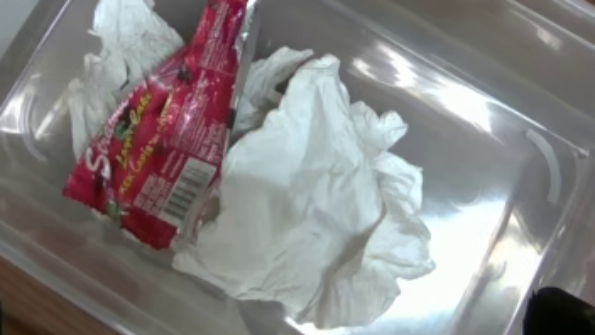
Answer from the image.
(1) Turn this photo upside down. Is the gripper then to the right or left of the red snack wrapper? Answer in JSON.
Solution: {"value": "left"}
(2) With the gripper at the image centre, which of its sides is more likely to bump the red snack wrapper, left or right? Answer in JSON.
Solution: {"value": "left"}
